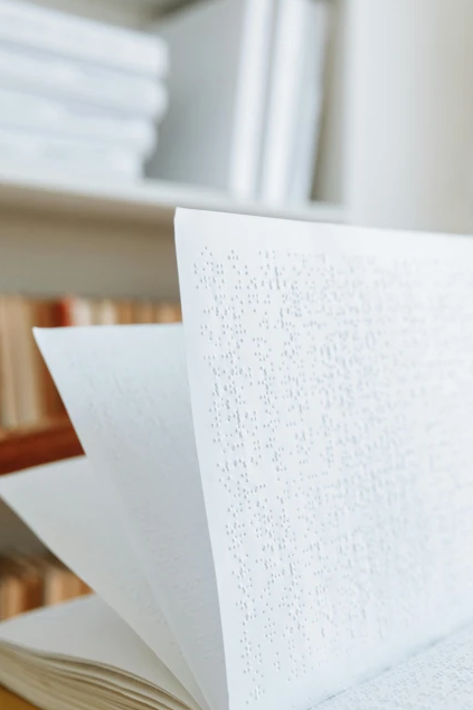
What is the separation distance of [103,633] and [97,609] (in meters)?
0.05

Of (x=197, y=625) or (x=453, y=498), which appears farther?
(x=453, y=498)

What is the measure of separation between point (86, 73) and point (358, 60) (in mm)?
561

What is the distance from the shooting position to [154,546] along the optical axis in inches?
12.9

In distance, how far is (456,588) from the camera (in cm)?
38

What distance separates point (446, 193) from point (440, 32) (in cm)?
28

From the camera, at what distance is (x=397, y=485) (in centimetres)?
37

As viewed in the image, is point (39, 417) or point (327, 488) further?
point (39, 417)

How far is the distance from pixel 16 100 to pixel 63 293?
34 centimetres

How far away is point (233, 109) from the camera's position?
3.49 feet

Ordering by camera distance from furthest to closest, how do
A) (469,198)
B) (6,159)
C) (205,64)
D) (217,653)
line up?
(469,198), (205,64), (6,159), (217,653)

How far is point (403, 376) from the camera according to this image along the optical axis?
0.39 metres

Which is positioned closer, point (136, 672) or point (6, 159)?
point (136, 672)

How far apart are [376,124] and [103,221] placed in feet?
1.68

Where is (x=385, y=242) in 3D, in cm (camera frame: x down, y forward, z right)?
(-6, 40, 7)

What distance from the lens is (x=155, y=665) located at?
1.11 ft

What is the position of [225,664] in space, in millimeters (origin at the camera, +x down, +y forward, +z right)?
(108, 280, -4)

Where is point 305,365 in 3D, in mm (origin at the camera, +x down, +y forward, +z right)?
(4, 332, 28)

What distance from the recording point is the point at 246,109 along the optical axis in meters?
1.06

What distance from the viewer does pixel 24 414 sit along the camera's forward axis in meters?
0.96

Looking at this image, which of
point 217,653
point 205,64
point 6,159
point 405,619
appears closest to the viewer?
point 217,653

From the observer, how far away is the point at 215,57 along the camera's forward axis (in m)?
1.10

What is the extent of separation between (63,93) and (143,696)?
76cm
